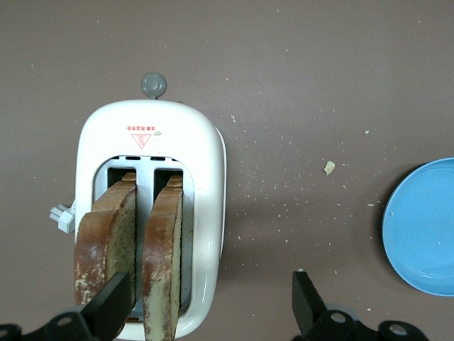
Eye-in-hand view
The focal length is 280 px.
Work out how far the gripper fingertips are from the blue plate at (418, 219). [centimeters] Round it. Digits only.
37
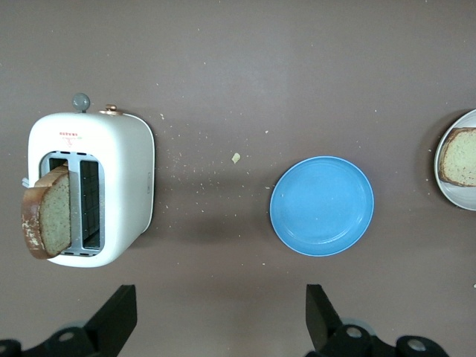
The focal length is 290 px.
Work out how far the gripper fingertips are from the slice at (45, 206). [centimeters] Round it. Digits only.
29
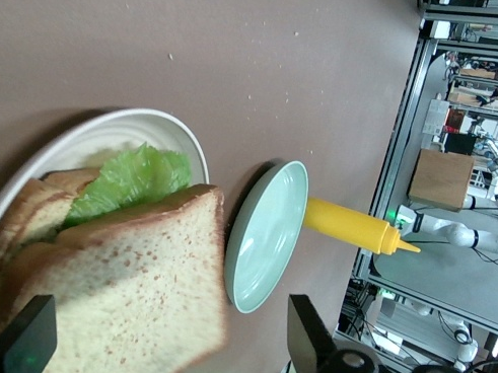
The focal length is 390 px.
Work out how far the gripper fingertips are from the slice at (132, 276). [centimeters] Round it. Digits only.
5
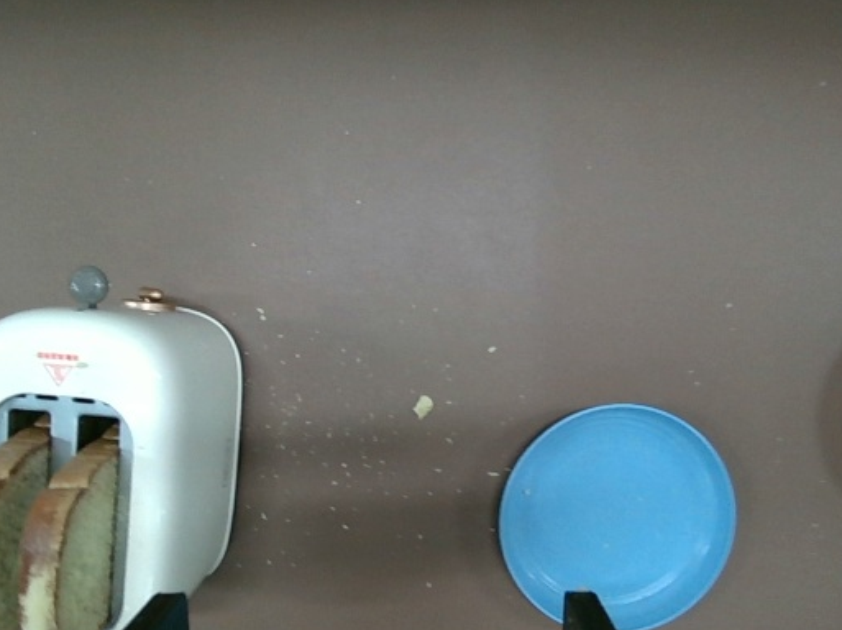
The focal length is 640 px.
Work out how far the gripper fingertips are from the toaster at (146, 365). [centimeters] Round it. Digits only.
27
